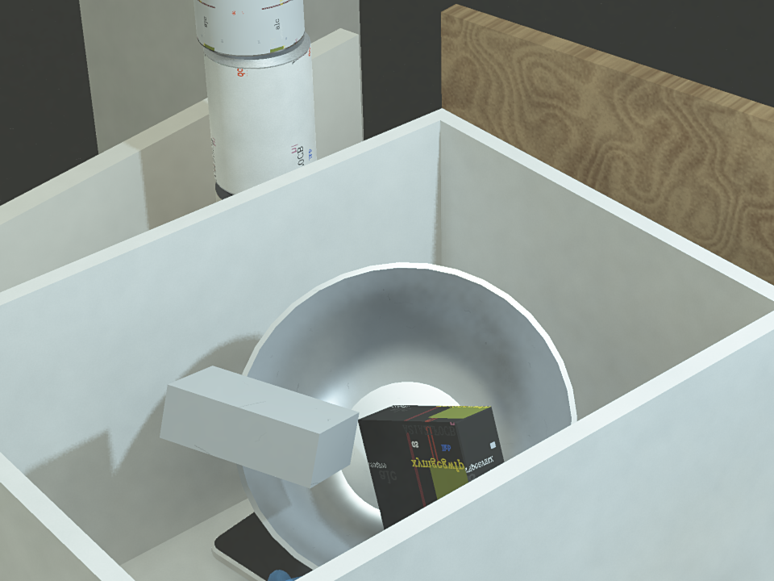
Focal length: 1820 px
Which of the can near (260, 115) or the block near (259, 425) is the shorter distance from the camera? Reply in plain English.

The nearer one is the block.

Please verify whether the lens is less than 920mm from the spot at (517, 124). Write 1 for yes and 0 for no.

0

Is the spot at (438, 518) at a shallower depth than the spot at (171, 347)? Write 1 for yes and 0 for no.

1

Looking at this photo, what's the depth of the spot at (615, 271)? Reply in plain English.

1065mm, roughly.

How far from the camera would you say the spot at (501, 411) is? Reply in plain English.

1045mm from the camera.

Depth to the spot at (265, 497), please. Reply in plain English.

Close to 1001mm.

